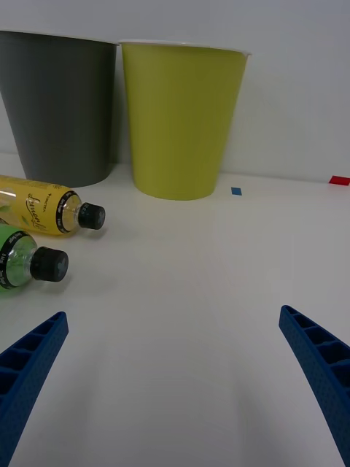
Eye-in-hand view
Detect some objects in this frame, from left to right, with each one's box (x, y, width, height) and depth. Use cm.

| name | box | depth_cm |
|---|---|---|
| yellow plastic bottle | [0, 176, 105, 59] | 33.7 |
| green plastic bottle | [0, 224, 69, 66] | 25.8 |
| dark gray bin | [0, 31, 117, 156] | 41.5 |
| yellow-green bin | [121, 41, 128, 159] | 40.4 |

